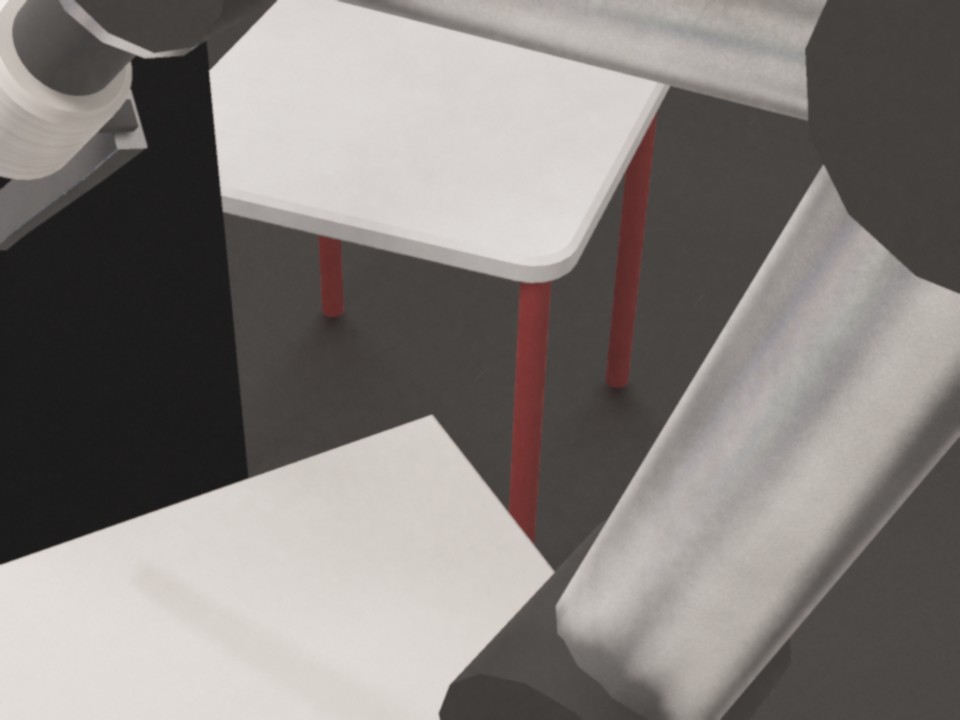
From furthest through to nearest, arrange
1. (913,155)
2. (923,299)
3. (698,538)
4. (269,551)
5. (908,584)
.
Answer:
(908,584) > (269,551) > (698,538) > (923,299) > (913,155)

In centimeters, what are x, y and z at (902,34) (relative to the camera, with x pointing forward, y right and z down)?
(33.7, 8.8, -6.7)

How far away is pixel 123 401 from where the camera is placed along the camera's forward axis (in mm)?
1264

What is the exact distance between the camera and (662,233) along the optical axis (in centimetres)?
224.0

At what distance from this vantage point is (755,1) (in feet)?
1.237

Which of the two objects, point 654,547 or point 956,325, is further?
point 654,547

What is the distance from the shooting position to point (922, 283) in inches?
15.16

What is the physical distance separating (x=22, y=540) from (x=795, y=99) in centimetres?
103.0

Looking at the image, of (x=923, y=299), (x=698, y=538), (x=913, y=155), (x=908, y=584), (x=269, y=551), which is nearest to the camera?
(x=913, y=155)

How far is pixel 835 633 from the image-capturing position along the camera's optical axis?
1.700m

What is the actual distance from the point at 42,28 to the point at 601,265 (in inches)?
64.06

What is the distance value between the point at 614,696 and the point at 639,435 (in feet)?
4.549

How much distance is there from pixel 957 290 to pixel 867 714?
134.1 cm

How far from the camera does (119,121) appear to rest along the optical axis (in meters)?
0.693

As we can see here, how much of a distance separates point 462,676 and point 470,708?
0.041 feet

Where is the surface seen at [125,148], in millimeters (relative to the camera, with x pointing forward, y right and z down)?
(698, -152, -91)

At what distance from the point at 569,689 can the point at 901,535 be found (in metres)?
1.340

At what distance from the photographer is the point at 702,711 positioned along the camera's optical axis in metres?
0.546

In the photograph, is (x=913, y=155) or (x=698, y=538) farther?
(x=698, y=538)

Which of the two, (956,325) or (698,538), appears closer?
(956,325)

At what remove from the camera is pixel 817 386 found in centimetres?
42.2

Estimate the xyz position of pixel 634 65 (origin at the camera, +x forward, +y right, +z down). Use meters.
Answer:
(0.420, 0.040, -0.076)

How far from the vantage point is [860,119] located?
0.354 meters
